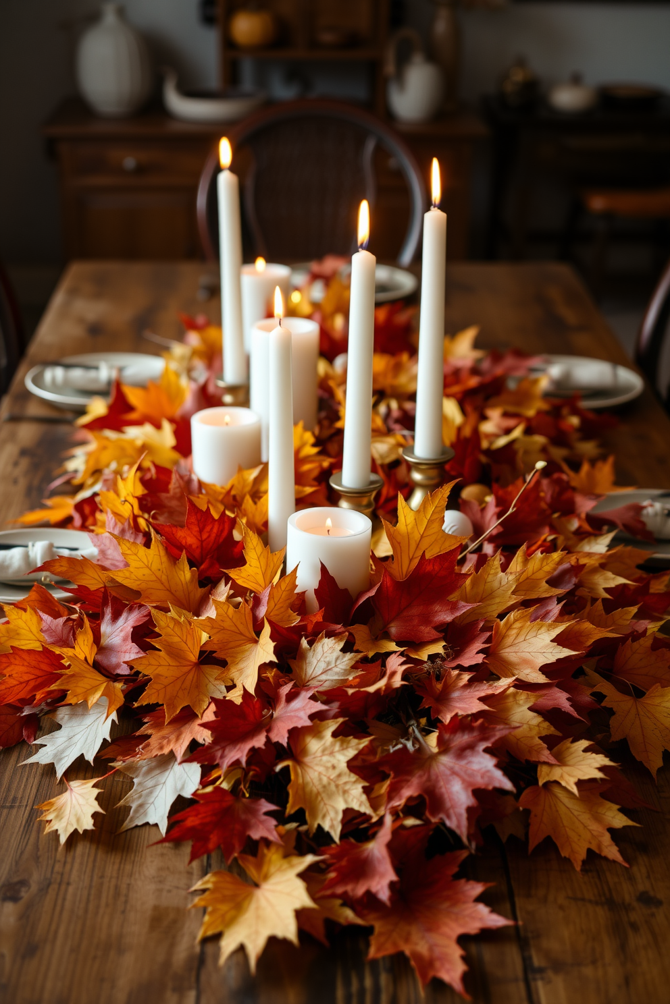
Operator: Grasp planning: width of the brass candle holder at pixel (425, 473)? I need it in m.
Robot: 0.053 m
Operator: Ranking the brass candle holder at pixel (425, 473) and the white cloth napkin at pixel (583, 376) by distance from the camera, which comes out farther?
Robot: the white cloth napkin
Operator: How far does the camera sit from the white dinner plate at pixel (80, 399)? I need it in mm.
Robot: 2154 mm
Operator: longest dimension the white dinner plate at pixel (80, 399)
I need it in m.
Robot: 0.214 m
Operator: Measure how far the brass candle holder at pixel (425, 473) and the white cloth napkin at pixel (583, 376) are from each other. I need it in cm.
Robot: 67.1 cm
